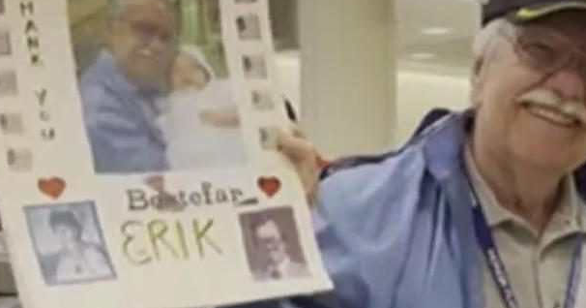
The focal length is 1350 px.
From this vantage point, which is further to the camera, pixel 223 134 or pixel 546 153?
pixel 546 153

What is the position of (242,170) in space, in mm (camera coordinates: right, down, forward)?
(-46, 15, 1230)

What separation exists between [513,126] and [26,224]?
585 millimetres

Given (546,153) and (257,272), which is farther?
(546,153)

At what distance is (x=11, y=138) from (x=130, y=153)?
0.10m

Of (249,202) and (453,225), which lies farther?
(453,225)

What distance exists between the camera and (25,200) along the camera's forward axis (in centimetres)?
111

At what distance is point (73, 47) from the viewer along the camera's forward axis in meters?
1.17

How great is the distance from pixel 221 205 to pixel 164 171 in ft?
0.20

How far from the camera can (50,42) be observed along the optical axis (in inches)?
45.5

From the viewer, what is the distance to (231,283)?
1.18 meters

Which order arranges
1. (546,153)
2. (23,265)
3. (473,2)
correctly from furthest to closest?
(473,2), (546,153), (23,265)

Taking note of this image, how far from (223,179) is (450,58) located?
1800 centimetres

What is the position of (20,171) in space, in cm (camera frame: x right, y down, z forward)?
(-22, 1, 112)

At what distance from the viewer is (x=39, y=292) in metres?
1.07

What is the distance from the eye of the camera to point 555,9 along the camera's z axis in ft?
4.60

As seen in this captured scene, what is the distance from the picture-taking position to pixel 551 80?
1.43 meters

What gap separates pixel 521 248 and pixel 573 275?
2.8 inches

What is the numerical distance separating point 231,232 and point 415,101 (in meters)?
20.6

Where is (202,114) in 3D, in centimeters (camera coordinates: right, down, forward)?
(-8, -3, 121)

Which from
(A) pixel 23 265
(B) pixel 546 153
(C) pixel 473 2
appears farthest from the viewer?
(C) pixel 473 2

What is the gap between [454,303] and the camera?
1448mm

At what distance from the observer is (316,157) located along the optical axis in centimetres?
132
